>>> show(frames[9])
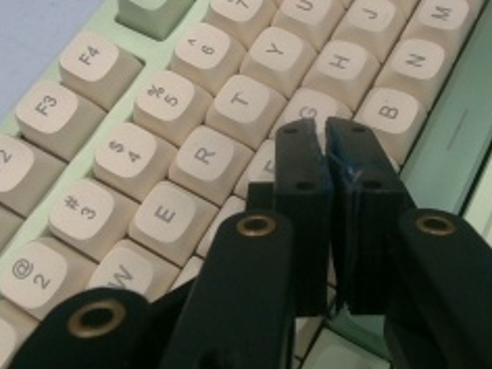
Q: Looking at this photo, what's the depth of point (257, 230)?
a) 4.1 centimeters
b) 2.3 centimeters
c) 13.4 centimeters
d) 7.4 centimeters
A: d
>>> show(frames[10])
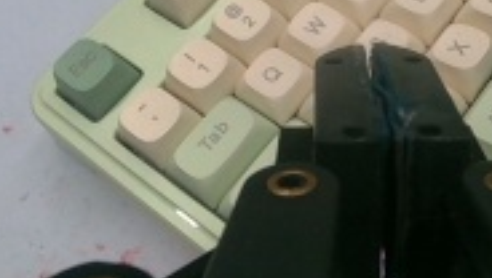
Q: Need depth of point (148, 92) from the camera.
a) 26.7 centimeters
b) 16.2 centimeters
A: b
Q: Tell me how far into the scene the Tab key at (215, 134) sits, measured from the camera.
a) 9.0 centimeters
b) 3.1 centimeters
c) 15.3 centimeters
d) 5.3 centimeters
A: c
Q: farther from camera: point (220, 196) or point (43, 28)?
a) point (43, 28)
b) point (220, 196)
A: a
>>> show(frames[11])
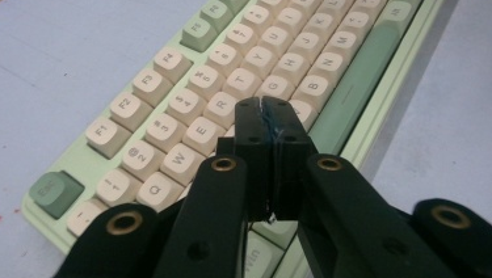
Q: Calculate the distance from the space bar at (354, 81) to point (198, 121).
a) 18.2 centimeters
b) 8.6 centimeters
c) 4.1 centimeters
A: b
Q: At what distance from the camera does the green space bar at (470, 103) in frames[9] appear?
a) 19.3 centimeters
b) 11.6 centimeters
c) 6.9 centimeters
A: b
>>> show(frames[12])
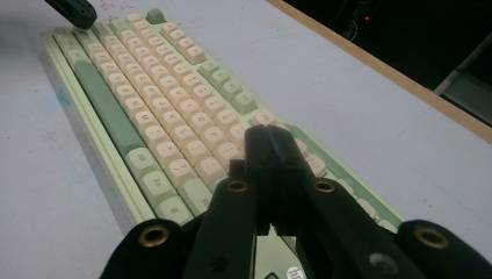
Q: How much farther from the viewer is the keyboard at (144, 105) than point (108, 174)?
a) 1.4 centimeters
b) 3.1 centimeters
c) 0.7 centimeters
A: b
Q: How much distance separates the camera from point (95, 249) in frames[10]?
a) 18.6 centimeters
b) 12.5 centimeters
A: a
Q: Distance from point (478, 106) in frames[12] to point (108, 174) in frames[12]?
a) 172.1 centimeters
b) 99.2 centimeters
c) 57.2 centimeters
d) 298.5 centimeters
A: a
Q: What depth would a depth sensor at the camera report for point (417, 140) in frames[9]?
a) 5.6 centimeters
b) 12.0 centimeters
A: b
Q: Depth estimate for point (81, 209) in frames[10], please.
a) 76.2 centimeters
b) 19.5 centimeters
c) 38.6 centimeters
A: b
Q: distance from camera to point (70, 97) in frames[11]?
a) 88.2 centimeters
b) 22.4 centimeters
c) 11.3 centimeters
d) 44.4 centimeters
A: b
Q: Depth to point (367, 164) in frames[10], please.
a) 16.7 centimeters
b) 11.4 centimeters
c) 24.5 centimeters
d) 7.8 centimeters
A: d
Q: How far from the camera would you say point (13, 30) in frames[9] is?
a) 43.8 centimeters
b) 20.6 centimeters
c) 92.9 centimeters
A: b
